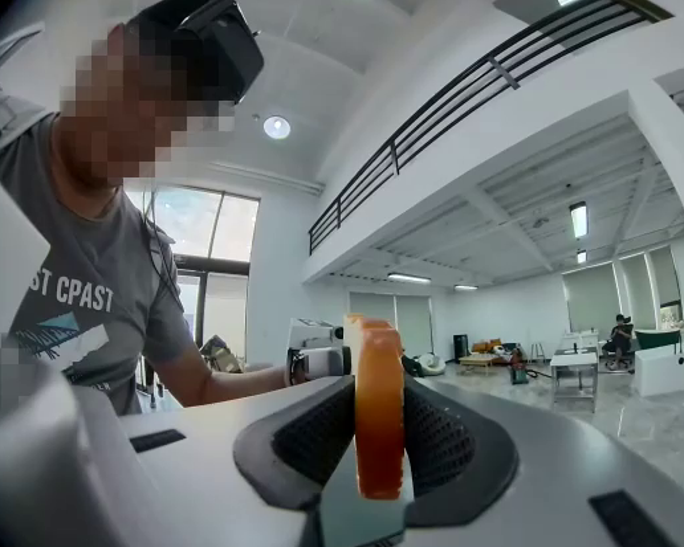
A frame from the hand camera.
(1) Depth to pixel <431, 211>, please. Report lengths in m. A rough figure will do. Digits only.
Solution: 2.16
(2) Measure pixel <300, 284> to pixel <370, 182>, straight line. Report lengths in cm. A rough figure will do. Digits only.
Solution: 278
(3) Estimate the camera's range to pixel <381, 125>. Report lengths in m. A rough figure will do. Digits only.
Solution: 2.82
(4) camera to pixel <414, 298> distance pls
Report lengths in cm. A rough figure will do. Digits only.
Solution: 629
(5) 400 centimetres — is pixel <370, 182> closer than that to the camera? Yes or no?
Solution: yes
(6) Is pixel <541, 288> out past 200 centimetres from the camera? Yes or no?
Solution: yes
